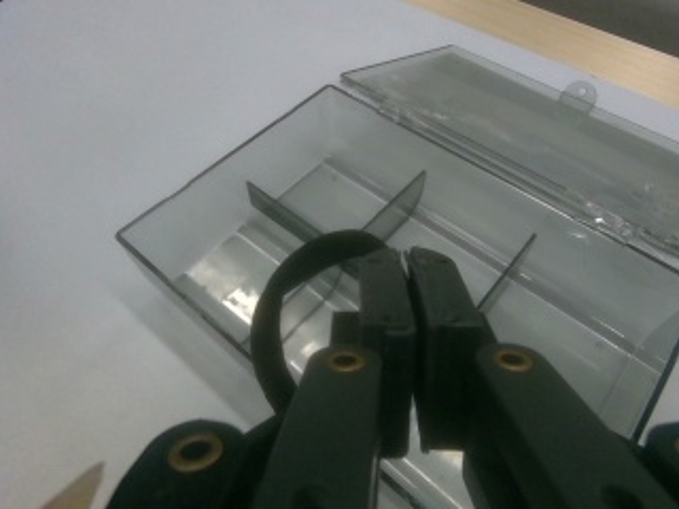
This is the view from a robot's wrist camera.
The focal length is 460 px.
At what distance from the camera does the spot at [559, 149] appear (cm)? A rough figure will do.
approximately 26 cm

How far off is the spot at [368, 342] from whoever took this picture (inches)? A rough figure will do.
approximately 3 in

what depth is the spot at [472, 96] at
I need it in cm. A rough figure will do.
approximately 28 cm

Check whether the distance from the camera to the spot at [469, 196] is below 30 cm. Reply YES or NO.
YES

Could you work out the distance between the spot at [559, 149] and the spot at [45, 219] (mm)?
approximately 282 mm

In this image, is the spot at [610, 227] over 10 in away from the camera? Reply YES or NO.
NO

